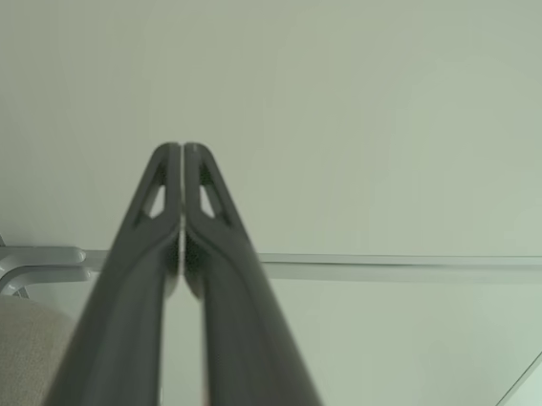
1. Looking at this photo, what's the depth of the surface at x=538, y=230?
891 millimetres
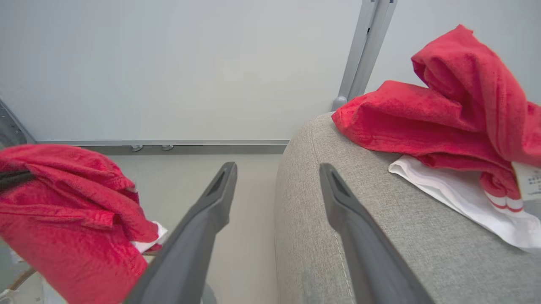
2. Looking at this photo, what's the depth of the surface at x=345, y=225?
76 millimetres
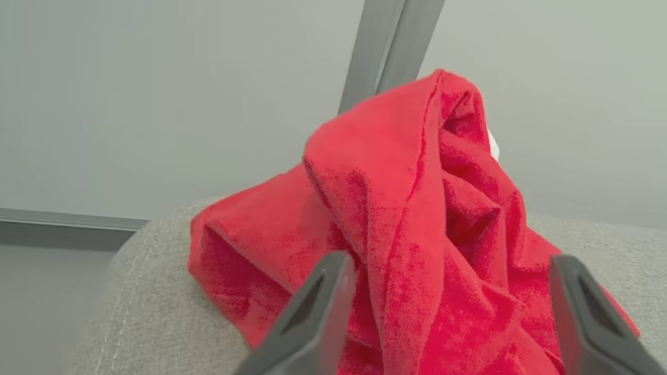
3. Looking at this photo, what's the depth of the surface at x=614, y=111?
603 millimetres
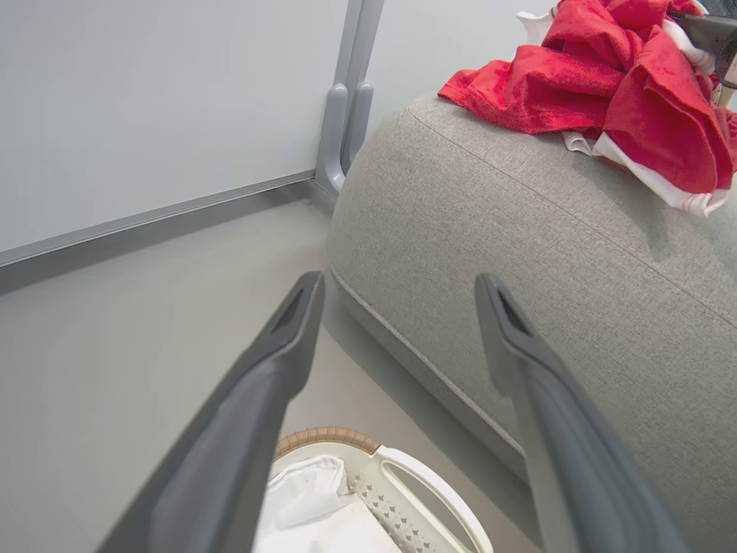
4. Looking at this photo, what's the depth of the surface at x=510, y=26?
852 millimetres
